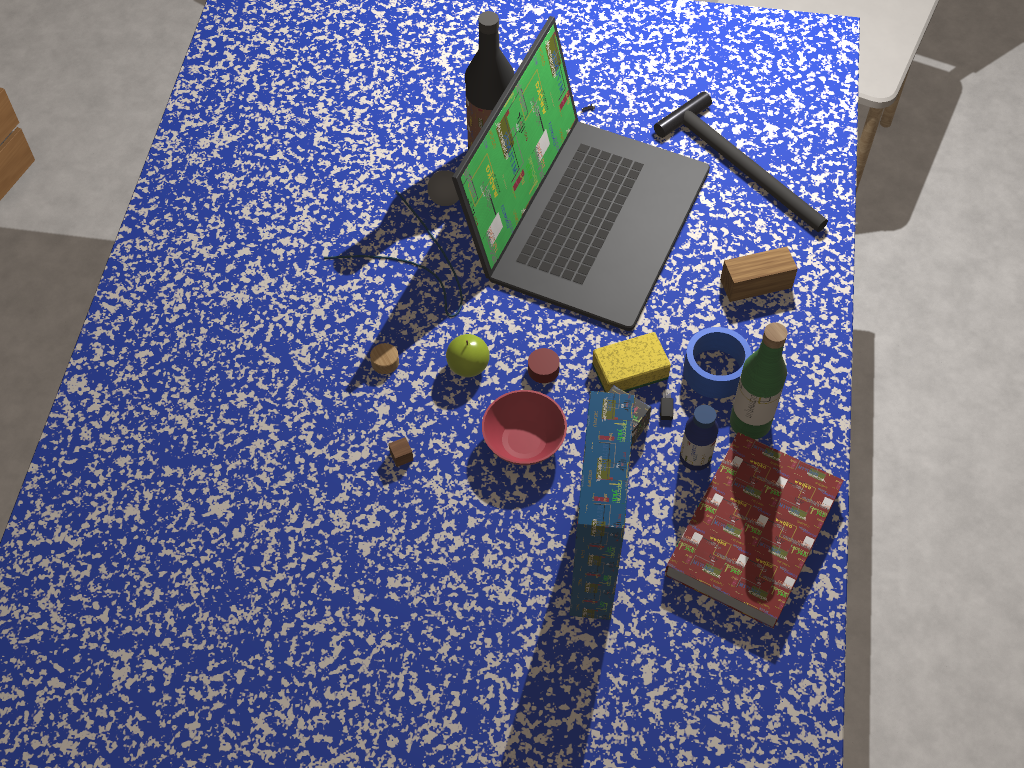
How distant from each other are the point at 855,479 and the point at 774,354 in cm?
117.1

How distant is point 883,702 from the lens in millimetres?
2647

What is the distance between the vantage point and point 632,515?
191.9 centimetres

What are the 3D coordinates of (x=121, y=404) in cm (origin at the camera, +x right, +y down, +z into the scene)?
(-57.1, 3.0, 201.6)

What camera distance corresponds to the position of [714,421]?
1.868 metres

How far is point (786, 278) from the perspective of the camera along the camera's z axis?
6.879 ft

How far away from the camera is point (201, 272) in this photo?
84.37 inches

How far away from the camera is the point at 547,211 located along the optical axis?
2189 mm

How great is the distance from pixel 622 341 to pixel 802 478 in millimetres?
330

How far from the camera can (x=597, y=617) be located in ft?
6.013

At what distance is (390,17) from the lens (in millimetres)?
2439

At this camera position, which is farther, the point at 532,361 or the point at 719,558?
the point at 532,361

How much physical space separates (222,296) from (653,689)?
887mm

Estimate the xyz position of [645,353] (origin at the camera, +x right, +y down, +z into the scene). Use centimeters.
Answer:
(19.5, -4.5, 201.6)

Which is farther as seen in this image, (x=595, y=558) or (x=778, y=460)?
(x=778, y=460)

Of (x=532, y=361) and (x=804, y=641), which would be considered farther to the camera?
(x=532, y=361)

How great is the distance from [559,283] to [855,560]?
1.063 m
